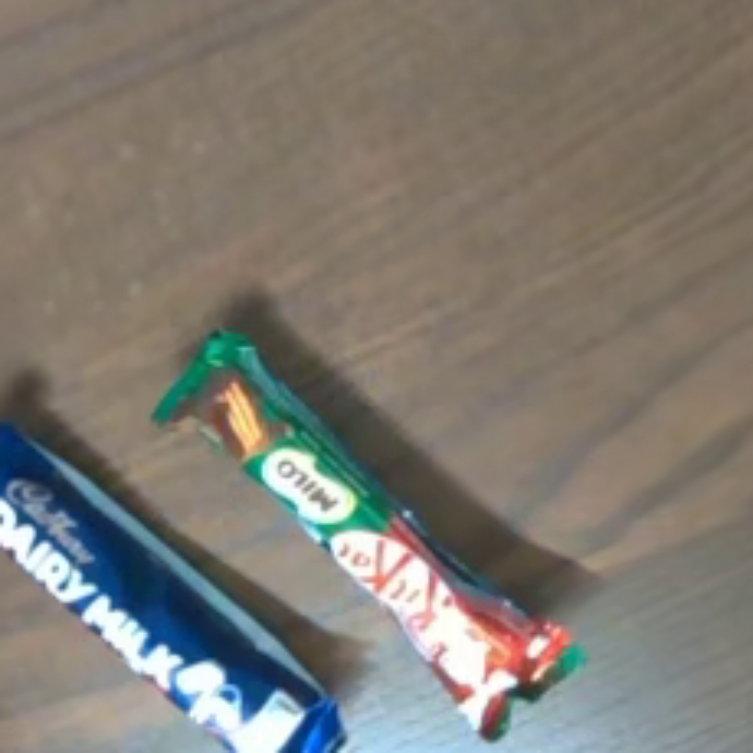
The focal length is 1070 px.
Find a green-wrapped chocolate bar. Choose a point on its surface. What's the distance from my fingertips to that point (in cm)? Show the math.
Where the fingertips would meet: at (420, 752), depth ~ 9.5 cm
Green-wrapped chocolate bar: at (502, 656), depth ~ 28.6 cm
Forward = object depth - fingertip depth = 28.6 - 9.5 = 19.1 cm
Right of the fingertips ~ 2.2 cm
Down from the fingertips ~ 4.4 cm
Total distance = sqrt(forward**2 + right**2 + down**2) = sqrt(19.1**2 + 2.2**2 + 4.4**2) = 19.7 cm
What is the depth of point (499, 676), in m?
0.287
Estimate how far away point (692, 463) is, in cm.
30.6
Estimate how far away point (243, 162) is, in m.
0.328
